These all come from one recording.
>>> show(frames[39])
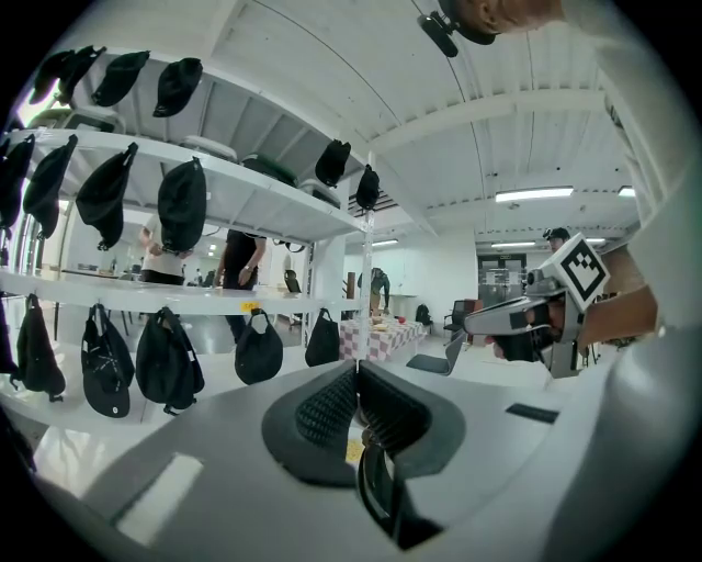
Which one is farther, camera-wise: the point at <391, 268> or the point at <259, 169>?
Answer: The point at <391, 268>.
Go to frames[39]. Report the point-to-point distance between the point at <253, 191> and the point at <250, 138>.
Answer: ~51.3 centimeters.
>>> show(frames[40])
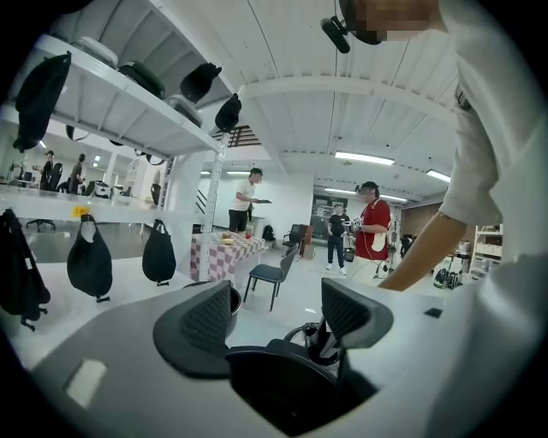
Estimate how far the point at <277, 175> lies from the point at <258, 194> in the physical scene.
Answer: ~99.7 centimeters.
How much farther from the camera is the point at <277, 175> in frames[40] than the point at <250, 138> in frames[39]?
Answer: 391.3 centimeters.
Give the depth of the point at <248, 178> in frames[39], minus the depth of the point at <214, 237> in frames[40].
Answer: -88.0 centimeters.
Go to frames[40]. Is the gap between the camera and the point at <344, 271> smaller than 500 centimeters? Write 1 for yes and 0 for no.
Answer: 1
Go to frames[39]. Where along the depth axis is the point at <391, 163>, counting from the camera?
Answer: ~213.2 centimeters.
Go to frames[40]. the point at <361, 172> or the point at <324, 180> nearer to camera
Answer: The point at <361, 172>.
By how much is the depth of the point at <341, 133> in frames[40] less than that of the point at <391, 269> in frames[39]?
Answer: 275.7 centimeters.
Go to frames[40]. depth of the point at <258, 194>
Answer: ~465.3 centimeters.
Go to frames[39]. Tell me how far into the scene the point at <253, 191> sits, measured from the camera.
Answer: ~53.7 centimeters.
